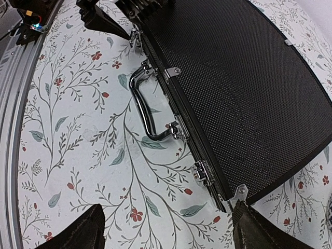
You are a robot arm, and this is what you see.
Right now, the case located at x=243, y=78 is 15.5cm from the gripper tips.
